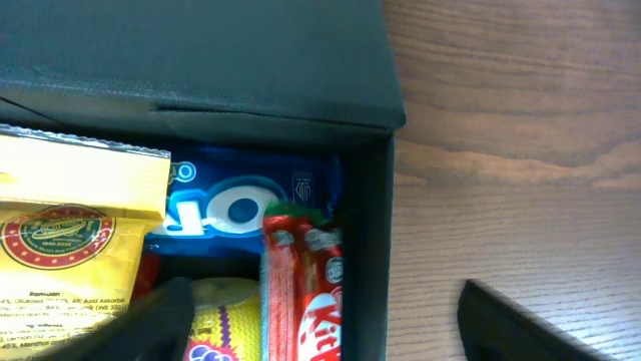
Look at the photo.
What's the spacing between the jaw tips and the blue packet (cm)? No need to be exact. 6 centimetres.
